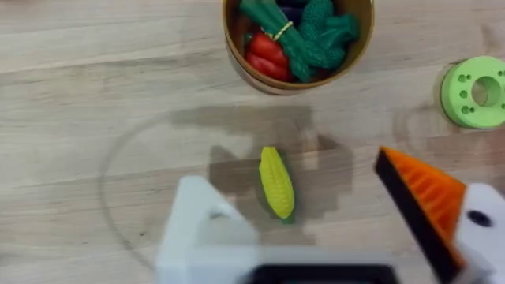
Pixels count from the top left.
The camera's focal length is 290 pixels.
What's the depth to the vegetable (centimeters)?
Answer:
32.6
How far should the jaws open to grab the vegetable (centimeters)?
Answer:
3.6
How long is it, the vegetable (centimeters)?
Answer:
9.3
